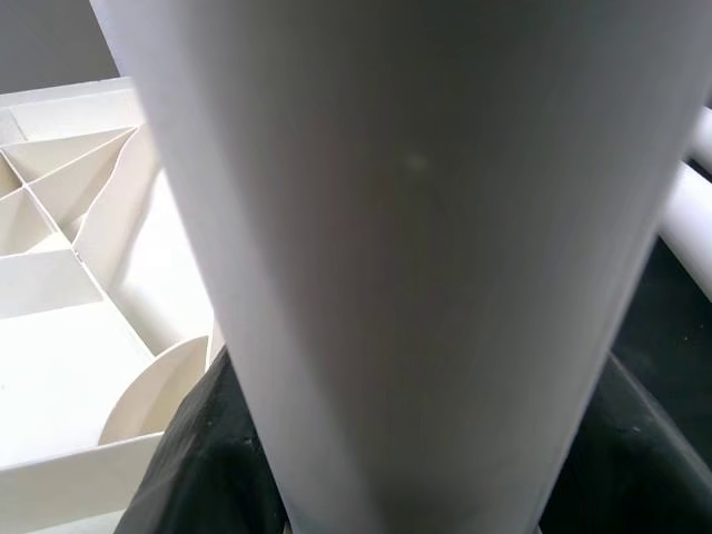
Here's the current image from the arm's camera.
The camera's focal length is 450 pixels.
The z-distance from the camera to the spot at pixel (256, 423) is 6 cm.
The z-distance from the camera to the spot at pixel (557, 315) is 5 cm.
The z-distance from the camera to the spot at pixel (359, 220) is 5 cm.
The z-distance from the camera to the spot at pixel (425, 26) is 4 cm.
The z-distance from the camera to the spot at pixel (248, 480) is 6 cm.
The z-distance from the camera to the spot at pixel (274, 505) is 6 cm.
